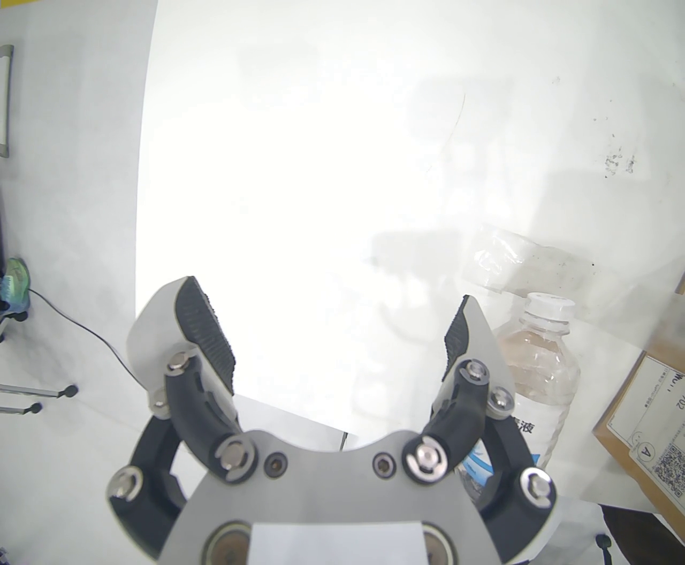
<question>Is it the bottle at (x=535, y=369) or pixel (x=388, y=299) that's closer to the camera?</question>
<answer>bottle at (x=535, y=369)</answer>
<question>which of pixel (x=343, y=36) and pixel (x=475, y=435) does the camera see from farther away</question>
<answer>pixel (x=343, y=36)</answer>
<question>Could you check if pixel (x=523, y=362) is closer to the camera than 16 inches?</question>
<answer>Yes</answer>
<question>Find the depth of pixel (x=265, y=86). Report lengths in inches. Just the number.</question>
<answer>8.2</answer>
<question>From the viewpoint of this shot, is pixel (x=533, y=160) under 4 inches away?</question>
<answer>No</answer>
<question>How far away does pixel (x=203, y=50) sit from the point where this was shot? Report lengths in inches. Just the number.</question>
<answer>8.2</answer>
